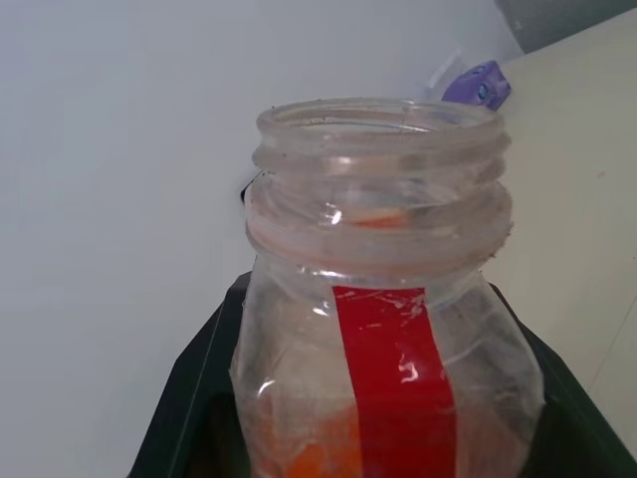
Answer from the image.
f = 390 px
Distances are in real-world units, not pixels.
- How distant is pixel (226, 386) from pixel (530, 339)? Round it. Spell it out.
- Two inches.
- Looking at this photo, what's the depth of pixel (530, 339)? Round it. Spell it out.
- Three inches.
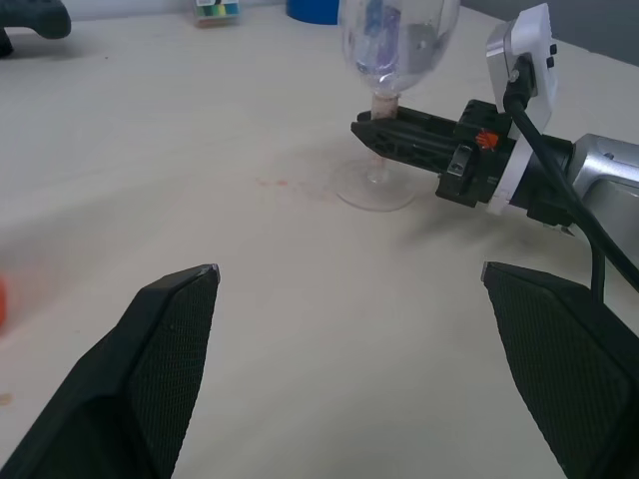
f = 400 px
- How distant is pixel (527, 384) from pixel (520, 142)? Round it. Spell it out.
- Seven inches.
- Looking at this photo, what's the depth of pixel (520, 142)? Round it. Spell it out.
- Eight inches.
